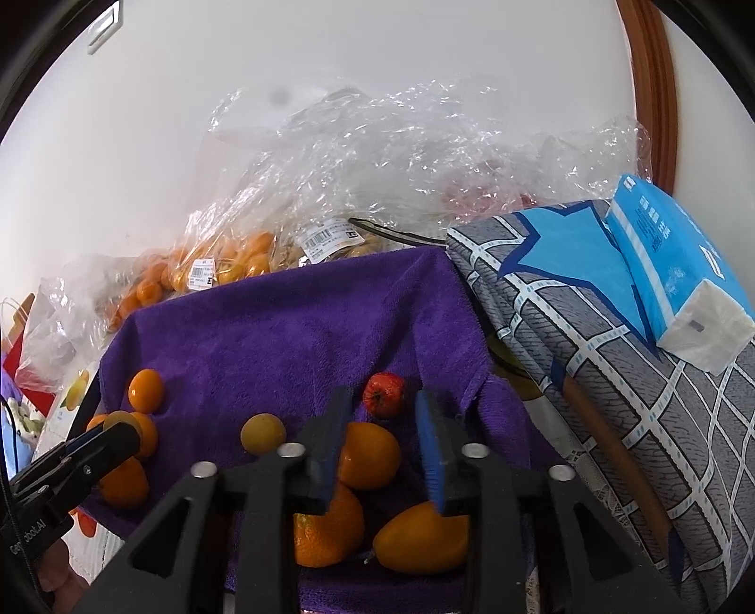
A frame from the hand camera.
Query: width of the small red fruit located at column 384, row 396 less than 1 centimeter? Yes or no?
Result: no
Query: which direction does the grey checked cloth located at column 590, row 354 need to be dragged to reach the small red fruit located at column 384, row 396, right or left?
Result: left
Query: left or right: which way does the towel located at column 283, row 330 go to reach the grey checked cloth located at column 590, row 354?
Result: right
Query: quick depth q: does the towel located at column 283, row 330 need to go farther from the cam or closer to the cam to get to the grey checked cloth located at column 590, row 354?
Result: closer
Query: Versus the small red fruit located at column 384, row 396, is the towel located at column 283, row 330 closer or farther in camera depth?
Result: farther
